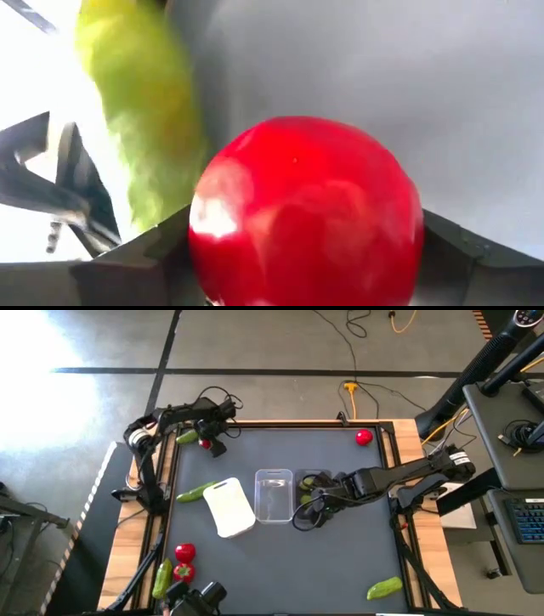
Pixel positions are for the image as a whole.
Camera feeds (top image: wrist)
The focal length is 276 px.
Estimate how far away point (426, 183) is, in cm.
12.1
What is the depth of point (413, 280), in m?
0.066
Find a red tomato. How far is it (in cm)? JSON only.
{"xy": [305, 213], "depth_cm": 5.9}
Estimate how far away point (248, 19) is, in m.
0.107
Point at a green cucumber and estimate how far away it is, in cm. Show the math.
Position in the image: (145, 111)
Endpoints: (105, 117), (192, 89)
Size in pixels = √((192 − 105)² + (117 − 89)²) = 91 px
Real size ≈ 3.4 cm
Depth = focal length × real size ÷ size in pixels = 276 × 3.4 ÷ 91 = 10.3 cm
